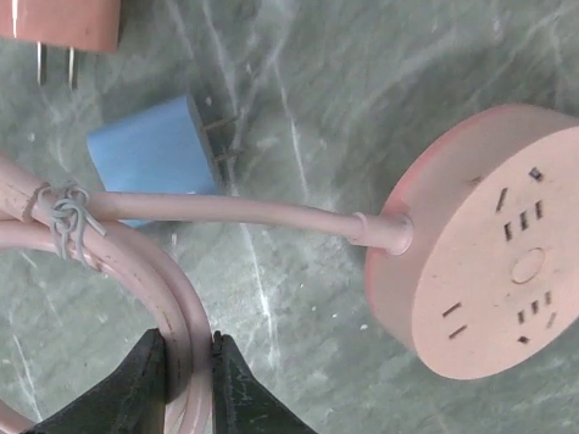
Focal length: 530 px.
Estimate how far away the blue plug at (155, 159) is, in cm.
20.5
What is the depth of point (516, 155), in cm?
15.6
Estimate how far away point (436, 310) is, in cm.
17.7
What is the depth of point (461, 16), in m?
0.20
